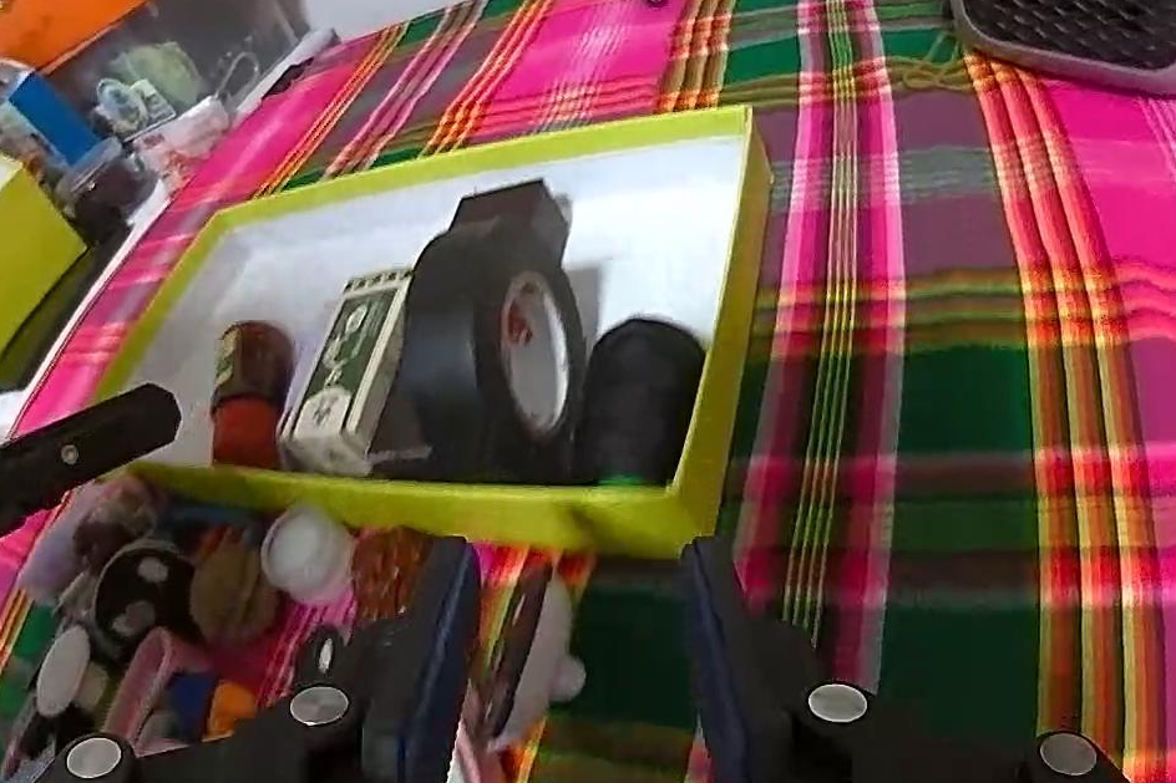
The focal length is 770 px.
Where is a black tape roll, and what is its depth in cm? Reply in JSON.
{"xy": [492, 315], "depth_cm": 17.6}
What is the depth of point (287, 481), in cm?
21.1
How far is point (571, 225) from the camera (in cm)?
29.0
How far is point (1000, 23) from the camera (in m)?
0.248
